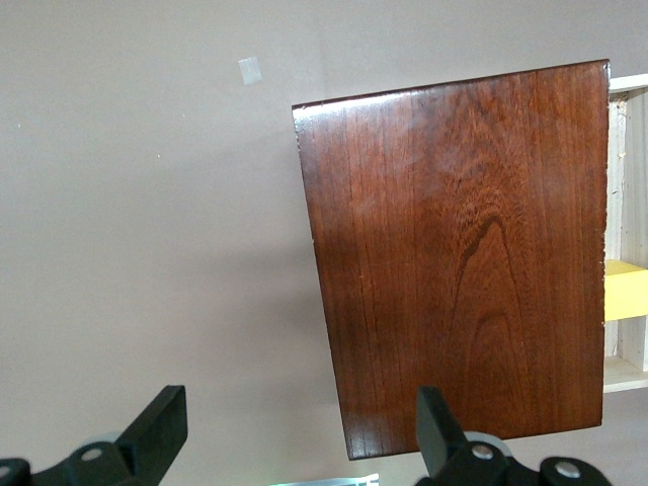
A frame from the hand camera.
(1) does the gripper need to shift right to line up with the box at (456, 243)
Answer in JSON.
Solution: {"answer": true}
(2) Using the camera on my hand, how far up or down is the box from where I point in centimeters? Answer in JSON. Use signs: + is up.
Solution: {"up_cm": 5.0}
(3) Tell me the sideways offset of the block relative to the end effector. Give it in centimeters. Answer in JSON. Count left as positive.
Solution: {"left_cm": -31.4}
